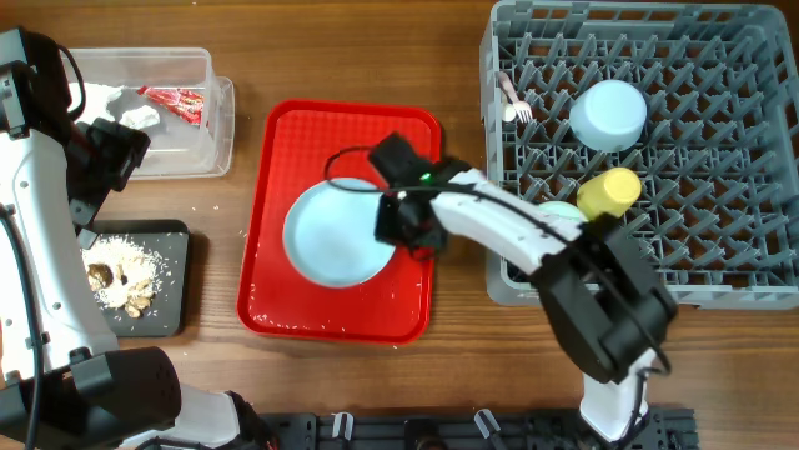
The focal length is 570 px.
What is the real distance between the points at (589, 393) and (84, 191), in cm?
57.2
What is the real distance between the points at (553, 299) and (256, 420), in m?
0.45
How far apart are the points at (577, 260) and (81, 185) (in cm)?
47.9
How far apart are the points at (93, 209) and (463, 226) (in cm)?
38.7
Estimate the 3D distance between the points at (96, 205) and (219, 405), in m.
0.26
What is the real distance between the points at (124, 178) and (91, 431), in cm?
27.8
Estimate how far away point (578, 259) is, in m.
0.51
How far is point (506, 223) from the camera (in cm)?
54.6
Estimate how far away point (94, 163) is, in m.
0.56
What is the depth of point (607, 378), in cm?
48.6
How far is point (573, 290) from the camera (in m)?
0.47
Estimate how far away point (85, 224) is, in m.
0.58
